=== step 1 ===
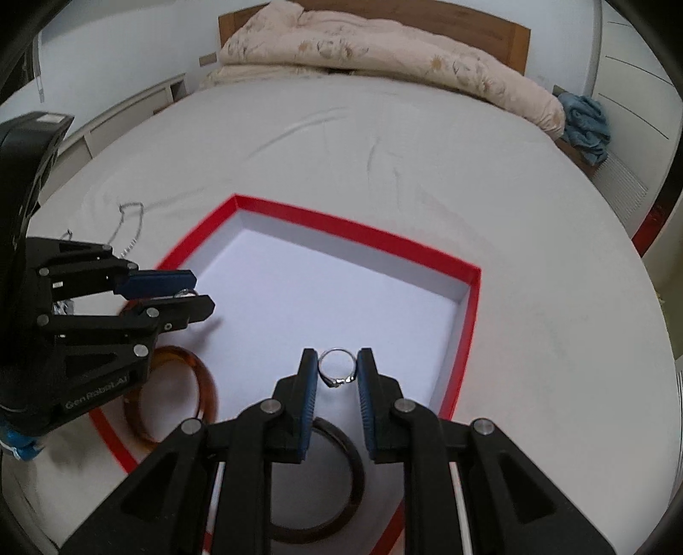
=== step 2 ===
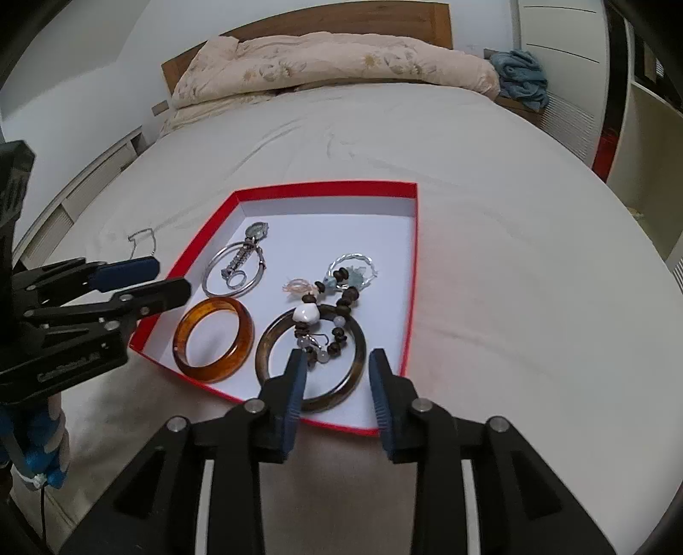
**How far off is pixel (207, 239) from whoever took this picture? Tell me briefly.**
Maybe 0.243 metres.

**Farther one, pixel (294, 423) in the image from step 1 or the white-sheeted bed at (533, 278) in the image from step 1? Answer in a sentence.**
The white-sheeted bed at (533, 278) in the image from step 1 is further.

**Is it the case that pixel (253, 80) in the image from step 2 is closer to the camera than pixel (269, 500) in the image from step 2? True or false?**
False

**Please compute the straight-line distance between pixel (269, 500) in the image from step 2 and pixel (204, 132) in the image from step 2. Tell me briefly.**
Roughly 1.037 metres.

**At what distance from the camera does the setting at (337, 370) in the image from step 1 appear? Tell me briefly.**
0.147 metres, roughly.

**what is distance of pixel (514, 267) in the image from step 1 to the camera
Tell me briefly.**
Around 0.203 metres.

